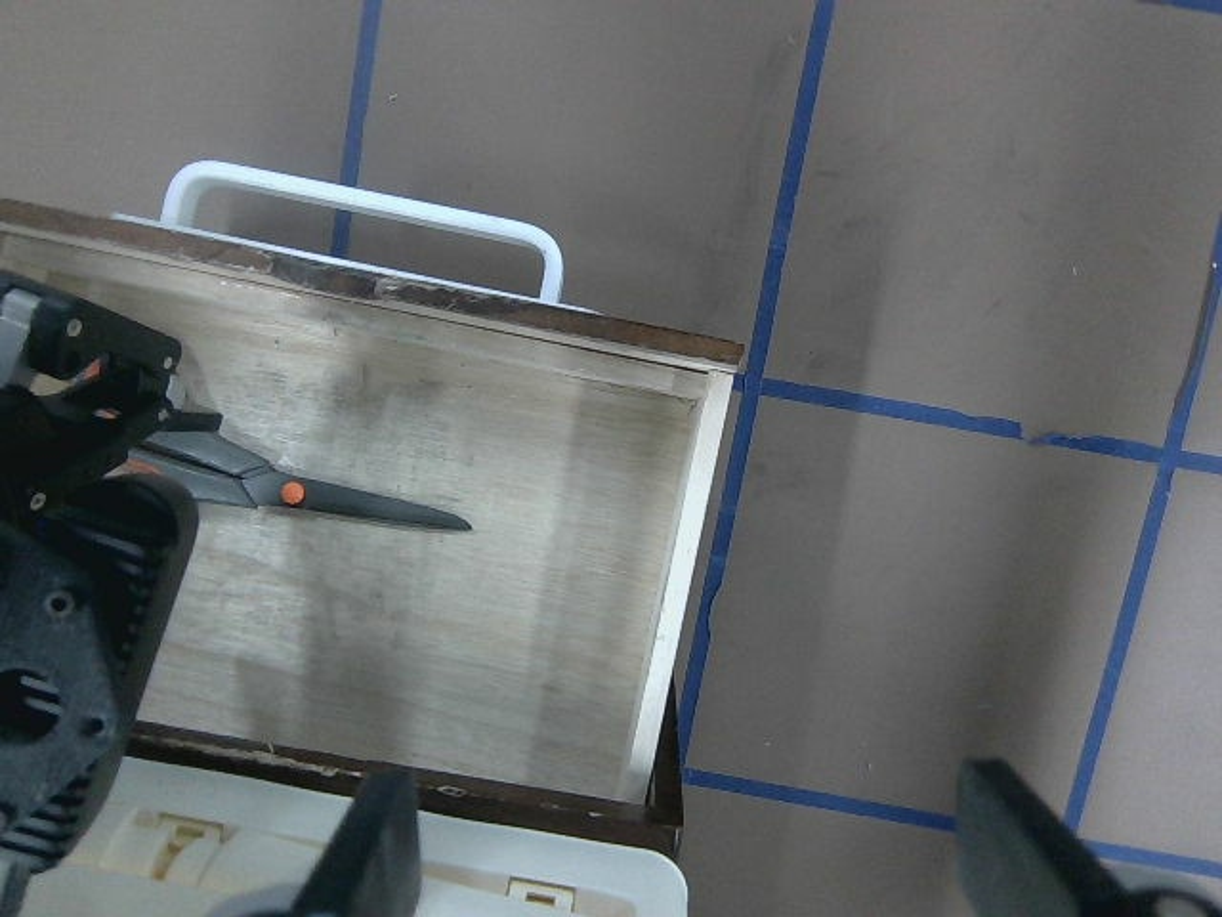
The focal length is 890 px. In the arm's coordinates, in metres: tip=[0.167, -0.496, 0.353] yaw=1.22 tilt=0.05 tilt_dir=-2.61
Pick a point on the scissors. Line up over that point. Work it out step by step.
Scissors: at (222, 472)
Spot straight below the gripper: (667, 570)
Error right in the image ≈ -0.196 m
Error up in the image ≈ 0.040 m
Image right, in the arm's axes = (cos(yaw), sin(yaw)) = (cos(1.22), sin(1.22)) = (0.344, 0.939)
Image up, in the arm's axes = (-sin(yaw), cos(yaw)) = (-0.939, 0.344)
Move = error right × image right + error up × image up = -0.196 × (0.344, 0.939) + 0.040 × (-0.939, 0.344) = (-0.105, -0.170) m
New position = tip + move = (0.167, -0.496) + (-0.105, -0.170) = (0.062, -0.666) m
Length of the move = √((-0.105)² + (-0.170)²) = 0.200 m
Lined up before moving (within 0.02 m)? 0.200 ≥ 0.02, so no
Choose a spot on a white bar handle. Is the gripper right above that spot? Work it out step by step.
White bar handle: at (201, 176)
Spot straight below the gripper: (667, 570)
Error right in the image ≈ -0.186 m
Error up in the image ≈ 0.163 m
Image right, in the arm's axes = (cos(yaw), sin(yaw)) = (cos(1.22), sin(1.22)) = (0.344, 0.939)
Image up, in the arm's axes = (-sin(yaw), cos(yaw)) = (-0.939, 0.344)
Move = error right × image right + error up × image up = -0.186 × (0.344, 0.939) + 0.163 × (-0.939, 0.344) = (-0.217, -0.119) m
New position = tip + move = (0.167, -0.496) + (-0.217, -0.119) = (-0.050, -0.615) m
Length of the move = √((-0.217)² + (-0.119)²) = 0.247 m
Lined up (within 0.02 m)? 0.247 ≥ 0.02, so no
